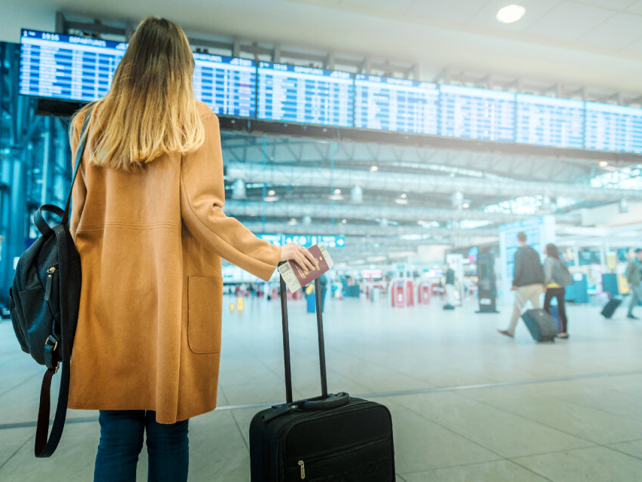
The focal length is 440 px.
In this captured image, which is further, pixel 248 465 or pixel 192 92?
pixel 248 465

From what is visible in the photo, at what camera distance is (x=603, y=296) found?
49.7ft

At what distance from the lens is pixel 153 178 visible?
3.88ft

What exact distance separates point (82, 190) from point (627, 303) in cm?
1776

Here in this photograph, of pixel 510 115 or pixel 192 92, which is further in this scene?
pixel 510 115

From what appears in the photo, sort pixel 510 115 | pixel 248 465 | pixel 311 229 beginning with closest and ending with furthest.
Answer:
1. pixel 248 465
2. pixel 510 115
3. pixel 311 229

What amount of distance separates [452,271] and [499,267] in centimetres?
1206

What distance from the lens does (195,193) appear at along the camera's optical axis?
1185 mm

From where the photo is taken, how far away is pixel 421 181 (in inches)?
620

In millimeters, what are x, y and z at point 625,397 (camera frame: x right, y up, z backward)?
(2086, -1068, -2947)

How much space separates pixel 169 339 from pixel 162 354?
4 cm

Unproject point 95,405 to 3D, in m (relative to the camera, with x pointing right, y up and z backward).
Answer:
(-0.56, -0.41, -1.10)

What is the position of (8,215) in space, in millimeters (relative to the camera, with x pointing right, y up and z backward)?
(-8238, 667, -11814)

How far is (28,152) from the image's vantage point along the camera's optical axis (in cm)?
1303

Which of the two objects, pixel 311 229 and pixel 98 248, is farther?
pixel 311 229

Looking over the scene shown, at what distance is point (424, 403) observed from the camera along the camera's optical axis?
2.90 meters

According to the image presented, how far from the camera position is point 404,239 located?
96.7 ft

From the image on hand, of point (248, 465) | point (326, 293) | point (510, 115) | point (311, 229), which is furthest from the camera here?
point (326, 293)

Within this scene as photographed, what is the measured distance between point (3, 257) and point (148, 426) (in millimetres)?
12913

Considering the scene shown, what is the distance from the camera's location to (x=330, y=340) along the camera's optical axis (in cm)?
615

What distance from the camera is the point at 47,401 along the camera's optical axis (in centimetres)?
110

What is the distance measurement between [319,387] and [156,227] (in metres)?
2.57

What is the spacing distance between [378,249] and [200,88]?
29.5 m
